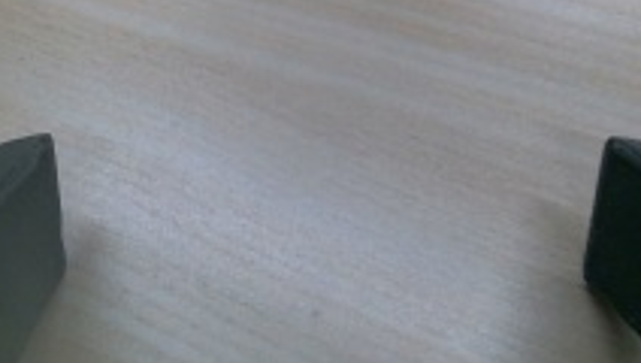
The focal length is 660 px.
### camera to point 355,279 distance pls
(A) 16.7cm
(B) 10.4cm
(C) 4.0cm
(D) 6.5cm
(B) 10.4cm

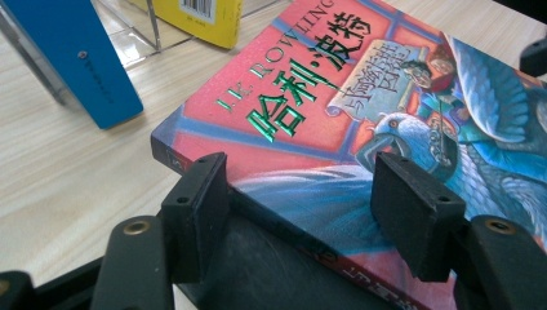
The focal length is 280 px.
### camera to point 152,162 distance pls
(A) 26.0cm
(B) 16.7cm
(B) 16.7cm

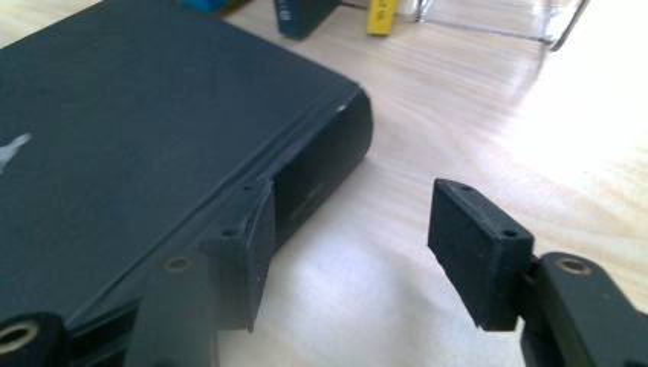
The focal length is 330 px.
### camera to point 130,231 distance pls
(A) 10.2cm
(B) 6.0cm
(A) 10.2cm

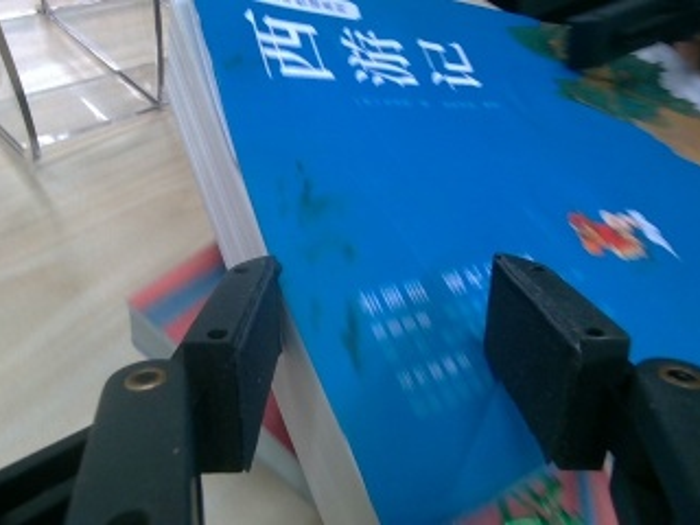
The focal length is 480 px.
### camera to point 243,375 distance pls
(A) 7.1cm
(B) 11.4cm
(A) 7.1cm

